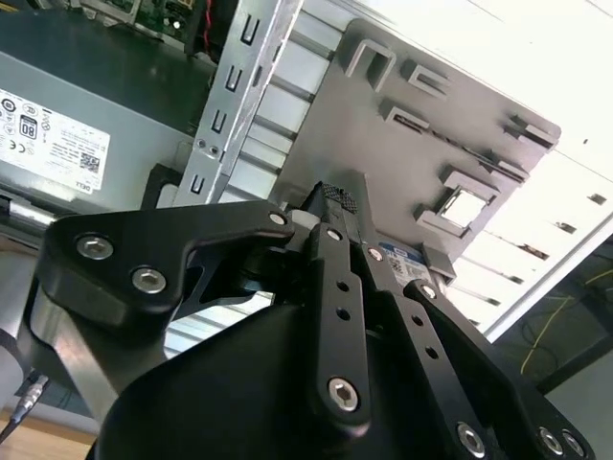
Input: If you measured from the camera, would the point at x=107, y=403 or the point at x=79, y=428 be closer?
[1] the point at x=79, y=428
[2] the point at x=107, y=403
Output: 2
Input: Camera-to-point at x=321, y=220 range?
[1] 145 millimetres
[2] 86 millimetres
Output: 1
Input: Camera distance of the point at x=467, y=235?
[1] 593 millimetres
[2] 400 millimetres
Output: 2
Input: Along the viewing direction, how far away is the point at x=599, y=381?
[1] 2890 millimetres
[2] 1605 millimetres
Output: 2
Input: depth from camera for the point at x=123, y=198
[1] 120 millimetres
[2] 64 millimetres
[3] 34 millimetres
[4] 225 millimetres
Output: 4
Input: Estimate how far from the lens the point at x=336, y=102 is.
[1] 162 millimetres
[2] 78 millimetres
[3] 338 millimetres
Output: 3
